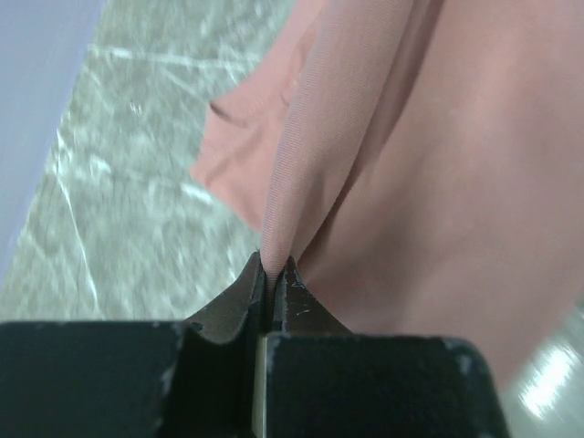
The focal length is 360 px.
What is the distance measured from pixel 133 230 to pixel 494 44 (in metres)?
0.276

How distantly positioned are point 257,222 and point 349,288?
0.274ft

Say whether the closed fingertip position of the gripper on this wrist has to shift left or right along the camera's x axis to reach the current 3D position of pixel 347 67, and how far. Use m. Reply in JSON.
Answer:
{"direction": "right", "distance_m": 0.025}

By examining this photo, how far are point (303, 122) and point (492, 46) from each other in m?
0.116

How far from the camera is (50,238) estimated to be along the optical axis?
1.104ft

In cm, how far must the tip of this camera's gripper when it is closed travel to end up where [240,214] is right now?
11.0

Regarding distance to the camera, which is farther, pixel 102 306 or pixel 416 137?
pixel 102 306

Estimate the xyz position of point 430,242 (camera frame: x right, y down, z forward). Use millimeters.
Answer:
(73, 11, 187)

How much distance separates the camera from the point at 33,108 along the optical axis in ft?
1.055

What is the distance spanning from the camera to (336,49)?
12.2 centimetres

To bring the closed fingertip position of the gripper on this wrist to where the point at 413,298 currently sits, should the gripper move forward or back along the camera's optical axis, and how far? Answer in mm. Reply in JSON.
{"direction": "forward", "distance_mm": 41}

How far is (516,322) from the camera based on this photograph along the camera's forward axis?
0.176 metres

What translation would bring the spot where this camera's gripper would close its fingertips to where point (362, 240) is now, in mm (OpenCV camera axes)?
(44, -8, 39)

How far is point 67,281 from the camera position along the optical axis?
12.73 inches

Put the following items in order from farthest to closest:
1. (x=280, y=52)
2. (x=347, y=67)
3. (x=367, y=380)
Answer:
(x=280, y=52) > (x=347, y=67) > (x=367, y=380)

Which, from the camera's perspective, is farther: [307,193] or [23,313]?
[23,313]

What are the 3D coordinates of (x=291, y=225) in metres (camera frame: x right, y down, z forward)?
(0.000, 0.002, 0.129)

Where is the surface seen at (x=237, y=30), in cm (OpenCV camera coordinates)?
(-4.0, -14.3, 26.5)

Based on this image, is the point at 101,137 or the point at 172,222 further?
the point at 101,137

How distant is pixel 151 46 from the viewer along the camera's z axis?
0.300m

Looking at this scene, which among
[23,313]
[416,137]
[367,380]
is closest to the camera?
[367,380]

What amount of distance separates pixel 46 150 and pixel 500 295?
0.396 m

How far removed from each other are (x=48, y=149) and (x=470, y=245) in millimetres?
375

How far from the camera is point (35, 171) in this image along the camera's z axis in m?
0.345

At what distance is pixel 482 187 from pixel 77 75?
0.359 m

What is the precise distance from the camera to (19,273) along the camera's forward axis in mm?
352

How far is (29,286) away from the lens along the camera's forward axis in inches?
13.56
